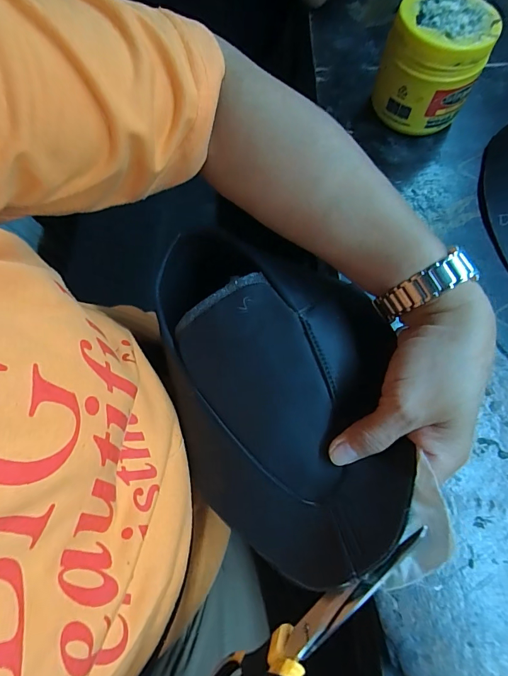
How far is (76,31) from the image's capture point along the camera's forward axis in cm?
17.2

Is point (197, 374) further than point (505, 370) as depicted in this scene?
No

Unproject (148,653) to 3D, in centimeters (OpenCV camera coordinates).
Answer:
(-7.1, 21.0, 25.7)

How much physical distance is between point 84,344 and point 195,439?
0.392 feet

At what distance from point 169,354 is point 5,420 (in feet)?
0.458

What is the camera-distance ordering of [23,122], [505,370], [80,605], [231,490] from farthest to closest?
1. [505,370]
2. [231,490]
3. [80,605]
4. [23,122]

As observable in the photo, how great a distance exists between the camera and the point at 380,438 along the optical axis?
0.217 meters

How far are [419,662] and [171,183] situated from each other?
1.172 feet

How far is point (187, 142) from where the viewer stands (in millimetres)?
218

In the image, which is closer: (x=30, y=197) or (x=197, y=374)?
(x=30, y=197)

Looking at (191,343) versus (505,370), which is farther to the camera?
(505,370)

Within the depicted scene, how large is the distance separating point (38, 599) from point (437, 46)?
0.461 metres

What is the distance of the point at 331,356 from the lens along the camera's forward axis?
9.83 inches

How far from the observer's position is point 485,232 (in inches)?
14.69

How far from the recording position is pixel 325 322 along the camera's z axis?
25.4cm

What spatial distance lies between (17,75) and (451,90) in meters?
0.360

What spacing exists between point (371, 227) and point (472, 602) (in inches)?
10.33

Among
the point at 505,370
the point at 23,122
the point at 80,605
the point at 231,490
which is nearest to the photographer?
the point at 23,122

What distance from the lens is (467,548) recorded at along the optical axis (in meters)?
0.271

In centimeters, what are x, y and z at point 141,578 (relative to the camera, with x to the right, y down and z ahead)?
(-6.8, 14.5, 23.1)

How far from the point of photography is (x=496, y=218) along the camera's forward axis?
0.366 metres

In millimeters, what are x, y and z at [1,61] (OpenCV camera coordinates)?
(-99, -109, 147)

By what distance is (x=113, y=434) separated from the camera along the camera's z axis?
7.95 inches
